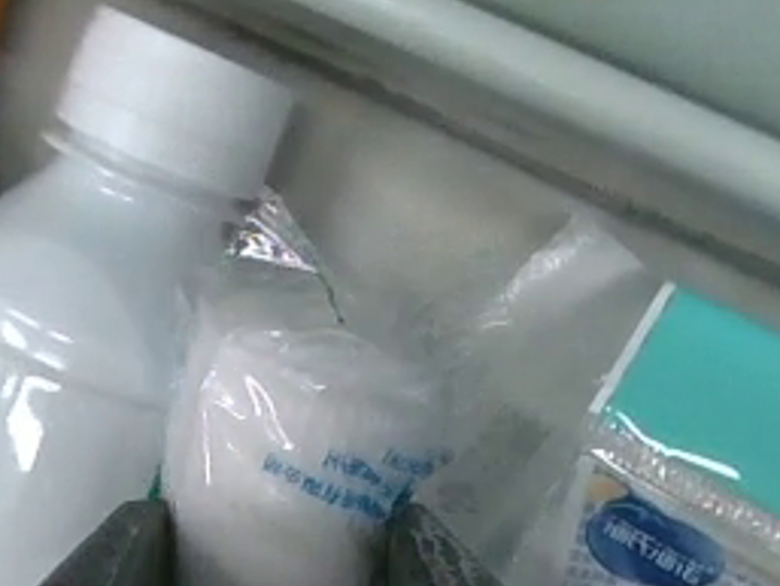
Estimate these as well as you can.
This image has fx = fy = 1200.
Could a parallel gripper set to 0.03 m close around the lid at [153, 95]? yep
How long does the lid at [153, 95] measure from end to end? ~0.027 m
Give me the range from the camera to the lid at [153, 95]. ~0.145 m
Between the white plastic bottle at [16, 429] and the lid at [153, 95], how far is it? ~0.044 m
